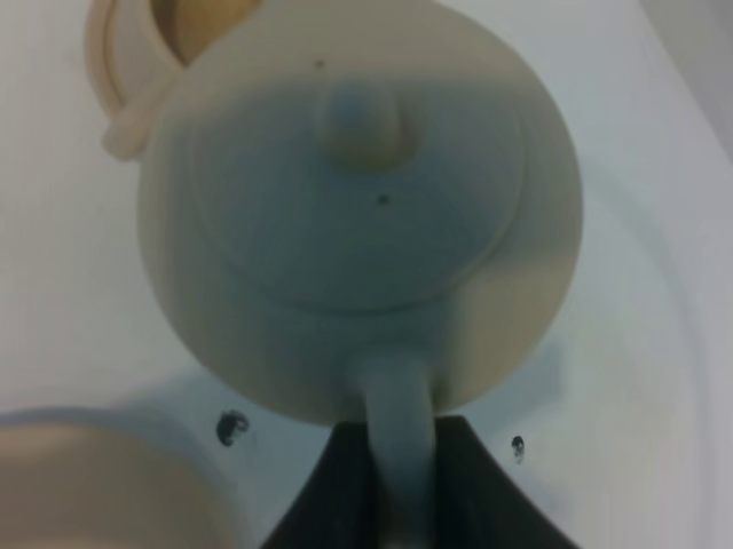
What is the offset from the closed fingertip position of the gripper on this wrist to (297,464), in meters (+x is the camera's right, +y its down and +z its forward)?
(-0.025, 0.030, 0.102)

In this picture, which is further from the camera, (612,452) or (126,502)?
(612,452)

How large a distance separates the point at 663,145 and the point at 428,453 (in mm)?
233

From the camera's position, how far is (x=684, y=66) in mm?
295

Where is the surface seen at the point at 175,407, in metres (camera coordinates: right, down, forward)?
(-0.056, 0.038, 0.203)

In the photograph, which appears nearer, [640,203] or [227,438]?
[227,438]

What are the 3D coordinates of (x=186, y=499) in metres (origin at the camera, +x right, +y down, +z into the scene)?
(-0.052, 0.064, 0.202)

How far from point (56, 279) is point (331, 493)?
0.431 feet

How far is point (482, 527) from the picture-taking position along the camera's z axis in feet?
0.268

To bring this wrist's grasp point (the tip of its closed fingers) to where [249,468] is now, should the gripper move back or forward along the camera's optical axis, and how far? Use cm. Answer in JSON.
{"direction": "forward", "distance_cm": 9.4}

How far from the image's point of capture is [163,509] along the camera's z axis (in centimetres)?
19.8

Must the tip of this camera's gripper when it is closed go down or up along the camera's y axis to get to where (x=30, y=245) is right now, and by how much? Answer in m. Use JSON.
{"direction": "up", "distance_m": 0.038}

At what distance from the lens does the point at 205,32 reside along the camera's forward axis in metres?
0.196

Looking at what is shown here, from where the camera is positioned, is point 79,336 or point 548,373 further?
point 548,373

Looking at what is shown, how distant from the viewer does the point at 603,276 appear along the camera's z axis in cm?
28.4

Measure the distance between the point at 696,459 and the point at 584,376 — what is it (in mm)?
66

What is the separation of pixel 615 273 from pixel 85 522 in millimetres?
213

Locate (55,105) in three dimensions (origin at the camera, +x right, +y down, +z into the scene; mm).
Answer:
(-85, -47, 192)

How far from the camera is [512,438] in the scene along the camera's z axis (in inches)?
10.54

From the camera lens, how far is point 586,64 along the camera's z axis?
0.893 ft

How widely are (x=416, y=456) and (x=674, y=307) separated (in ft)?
0.772

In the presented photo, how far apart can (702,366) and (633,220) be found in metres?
0.075

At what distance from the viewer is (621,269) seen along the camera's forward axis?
0.288 m

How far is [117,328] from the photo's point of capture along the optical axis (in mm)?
197

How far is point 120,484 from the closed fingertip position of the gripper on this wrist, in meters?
0.104
